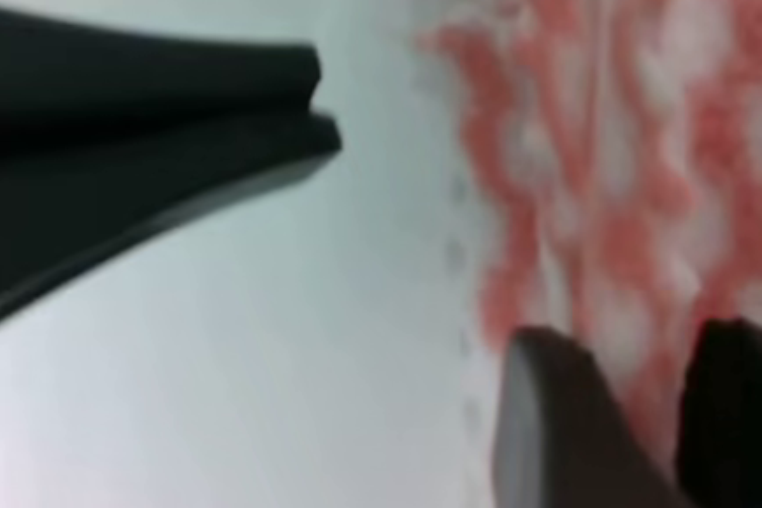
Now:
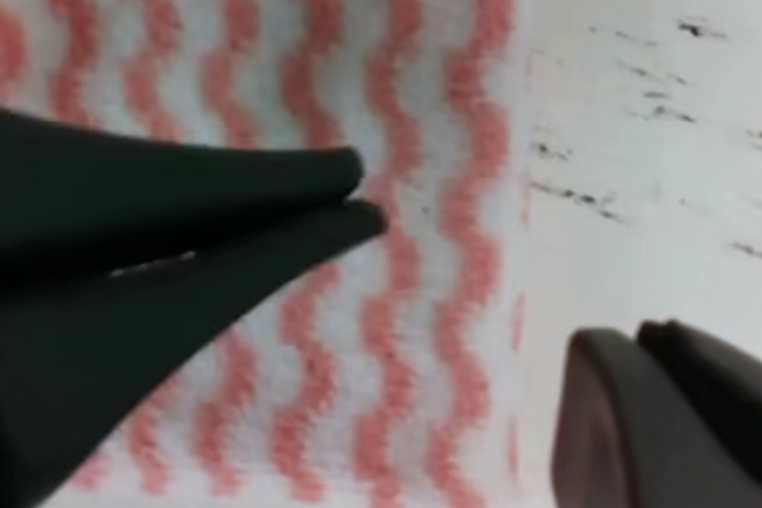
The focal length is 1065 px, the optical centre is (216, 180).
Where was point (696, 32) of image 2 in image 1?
out of view
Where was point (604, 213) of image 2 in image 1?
out of view
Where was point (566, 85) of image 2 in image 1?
out of view
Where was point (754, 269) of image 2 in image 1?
out of view
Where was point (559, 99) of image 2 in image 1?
out of view
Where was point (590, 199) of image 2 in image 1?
out of view
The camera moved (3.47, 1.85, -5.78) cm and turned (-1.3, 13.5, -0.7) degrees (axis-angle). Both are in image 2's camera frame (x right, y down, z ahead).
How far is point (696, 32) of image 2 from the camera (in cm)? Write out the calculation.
Same point in image 1: out of view, so can't triangulate
Estimated depth ≈ 18.5 cm
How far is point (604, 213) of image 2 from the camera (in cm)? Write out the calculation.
Same point in image 1: out of view, so can't triangulate
Estimated depth ≈ 19.4 cm
